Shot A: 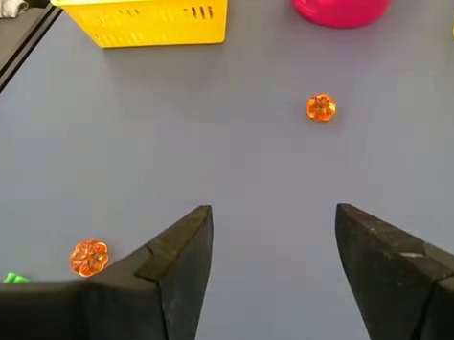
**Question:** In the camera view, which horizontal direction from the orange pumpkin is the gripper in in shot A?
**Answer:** left

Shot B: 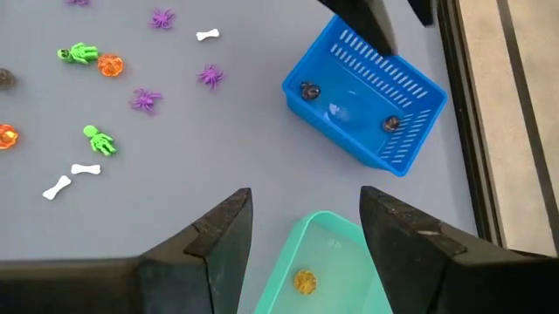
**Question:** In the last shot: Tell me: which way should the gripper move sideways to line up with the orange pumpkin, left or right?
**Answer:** left

